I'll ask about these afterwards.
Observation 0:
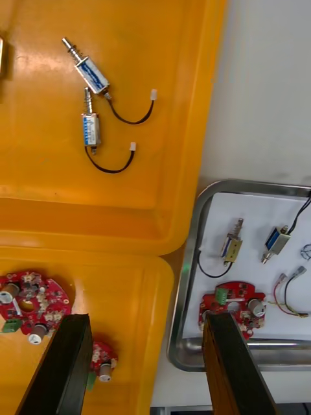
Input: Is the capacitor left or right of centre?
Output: right
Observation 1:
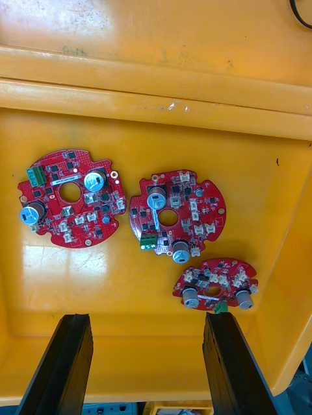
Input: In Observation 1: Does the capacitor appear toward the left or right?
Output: left
